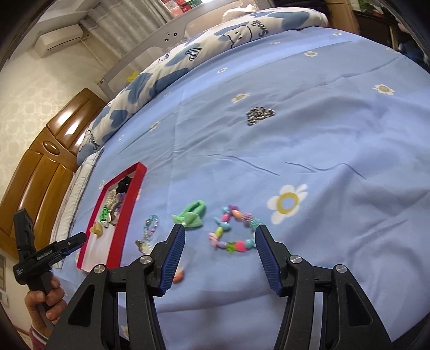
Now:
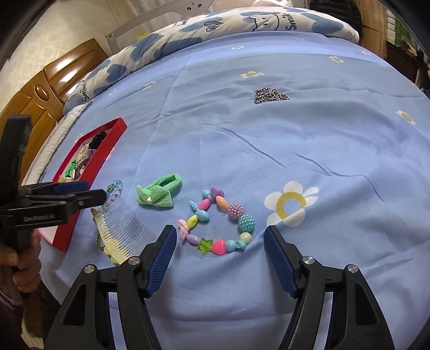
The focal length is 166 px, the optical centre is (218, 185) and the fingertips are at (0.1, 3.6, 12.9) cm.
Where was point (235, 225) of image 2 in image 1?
[249, 228]
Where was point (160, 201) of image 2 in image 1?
[192, 223]
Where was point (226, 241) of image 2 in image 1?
[244, 241]
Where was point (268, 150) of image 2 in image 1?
[265, 165]
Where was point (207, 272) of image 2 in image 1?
[236, 266]
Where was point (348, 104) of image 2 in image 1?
[326, 101]
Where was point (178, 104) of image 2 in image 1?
[186, 140]
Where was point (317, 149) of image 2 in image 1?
[304, 152]
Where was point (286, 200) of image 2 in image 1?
[283, 199]
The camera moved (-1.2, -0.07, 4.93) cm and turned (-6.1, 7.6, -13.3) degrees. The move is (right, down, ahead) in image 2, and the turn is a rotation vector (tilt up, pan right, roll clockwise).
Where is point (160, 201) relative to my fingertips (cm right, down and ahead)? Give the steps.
In image 1: (192, 223)
Lens distortion: small
With the camera's turn undone = (192, 223) rotated by (6.1, -7.6, 13.3) degrees = (163, 196)
Parallax in y = 196 − 201 = -5 px, too small to triangulate
Depth by eye ≈ 15.4 cm
Right of the camera ≈ -5.7 cm
Down from the camera ≈ 1.6 cm
Offset = (right, down, depth) − fingertips = (-5.7, 1.6, 15.4) − (0.1, 3.6, 12.9) = (-5.8, -2.0, 2.5) cm
Between the fingers? no
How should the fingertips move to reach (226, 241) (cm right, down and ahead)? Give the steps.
In image 1: (244, 241)
Lens distortion: too large to triangulate
Depth by eye ≈ 12.3 cm
Right of the camera ≈ 0.6 cm
Down from the camera ≈ 4.4 cm
Offset = (right, down, depth) − fingertips = (0.6, 4.4, 12.3) − (0.1, 3.6, 12.9) = (0.5, 0.8, -0.6) cm
Between the fingers? yes
